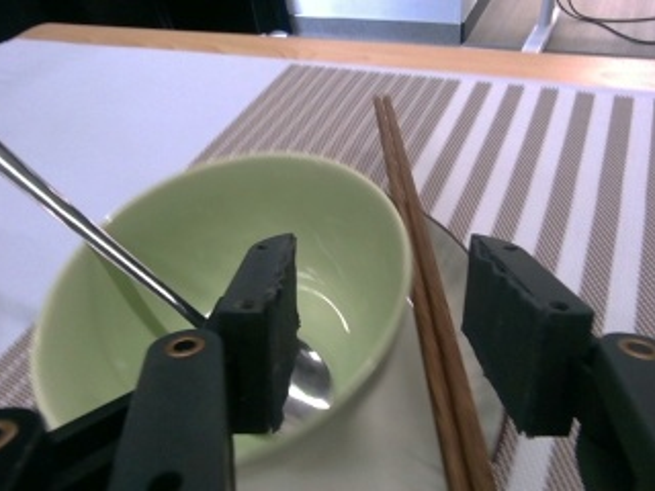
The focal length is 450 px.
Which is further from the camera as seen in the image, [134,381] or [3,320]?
[3,320]

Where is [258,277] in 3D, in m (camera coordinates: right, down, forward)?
(-0.013, 0.006, 0.086)

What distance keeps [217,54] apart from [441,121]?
9.83 inches

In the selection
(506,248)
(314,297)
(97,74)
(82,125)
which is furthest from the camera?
(97,74)

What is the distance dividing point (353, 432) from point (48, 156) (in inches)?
13.06

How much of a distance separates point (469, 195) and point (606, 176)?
2.99 inches

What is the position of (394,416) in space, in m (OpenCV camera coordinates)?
(0.026, 0.066, 0.171)

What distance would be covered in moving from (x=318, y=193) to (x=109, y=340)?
96 mm

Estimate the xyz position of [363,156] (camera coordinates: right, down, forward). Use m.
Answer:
(0.023, -0.058, 0.288)

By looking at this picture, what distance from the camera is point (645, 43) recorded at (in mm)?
1466

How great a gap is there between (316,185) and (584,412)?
0.13 meters

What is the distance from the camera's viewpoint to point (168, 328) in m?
0.19

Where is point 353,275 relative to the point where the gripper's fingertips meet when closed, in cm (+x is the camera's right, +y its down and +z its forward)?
(-0.2, 0.4, 7.3)

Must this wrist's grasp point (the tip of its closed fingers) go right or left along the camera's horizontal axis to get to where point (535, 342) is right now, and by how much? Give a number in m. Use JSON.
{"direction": "right", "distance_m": 0.022}

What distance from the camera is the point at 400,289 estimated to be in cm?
12.8

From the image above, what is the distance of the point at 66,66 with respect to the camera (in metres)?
0.48

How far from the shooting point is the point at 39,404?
12.1cm

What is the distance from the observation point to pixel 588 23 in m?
1.61

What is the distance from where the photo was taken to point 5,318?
25.0 cm

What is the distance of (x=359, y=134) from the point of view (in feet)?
1.00

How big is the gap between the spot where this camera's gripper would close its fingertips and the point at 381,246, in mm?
47

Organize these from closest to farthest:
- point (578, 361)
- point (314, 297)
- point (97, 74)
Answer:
point (578, 361) → point (314, 297) → point (97, 74)

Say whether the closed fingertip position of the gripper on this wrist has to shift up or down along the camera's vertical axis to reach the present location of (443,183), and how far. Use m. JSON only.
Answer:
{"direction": "up", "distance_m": 0.045}

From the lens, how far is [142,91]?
40.7cm

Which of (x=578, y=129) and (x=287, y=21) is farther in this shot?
(x=287, y=21)

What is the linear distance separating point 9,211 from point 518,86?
37.1cm

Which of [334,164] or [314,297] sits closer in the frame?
[334,164]
